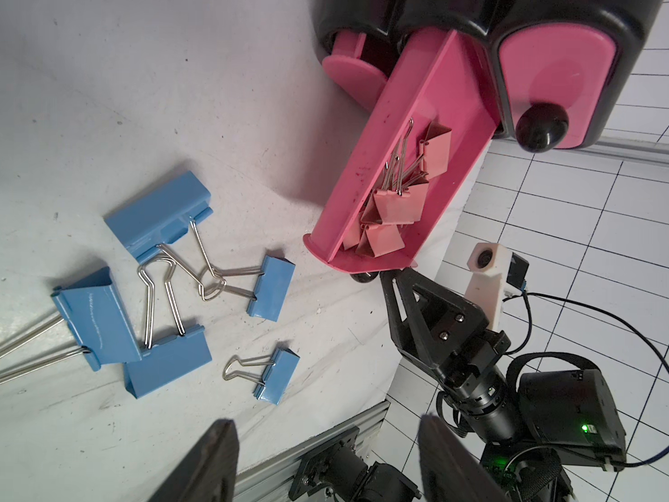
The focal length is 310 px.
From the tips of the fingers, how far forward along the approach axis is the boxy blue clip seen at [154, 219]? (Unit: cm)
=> 9.6 cm
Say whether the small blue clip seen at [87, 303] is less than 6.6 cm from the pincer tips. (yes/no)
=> no
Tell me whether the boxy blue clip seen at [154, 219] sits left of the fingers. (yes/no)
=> yes
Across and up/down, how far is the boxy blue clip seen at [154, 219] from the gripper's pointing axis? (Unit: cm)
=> left: 8.9 cm; up: 2.9 cm
